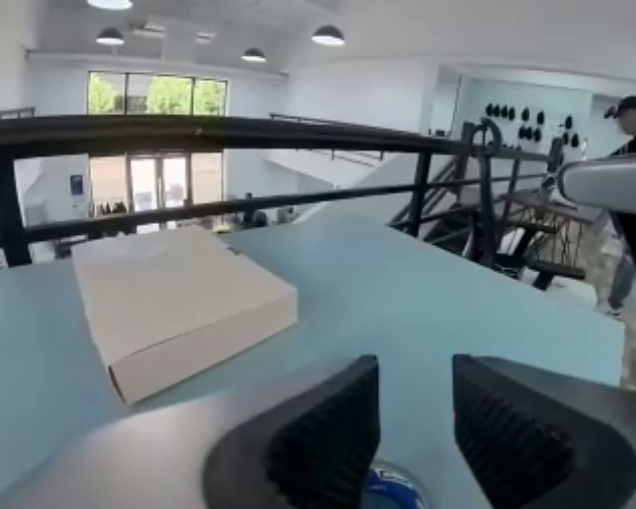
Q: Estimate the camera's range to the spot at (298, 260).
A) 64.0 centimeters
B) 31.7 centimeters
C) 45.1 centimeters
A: A
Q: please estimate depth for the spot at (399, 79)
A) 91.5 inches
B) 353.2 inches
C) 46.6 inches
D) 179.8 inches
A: D
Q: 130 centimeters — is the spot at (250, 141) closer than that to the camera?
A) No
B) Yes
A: B
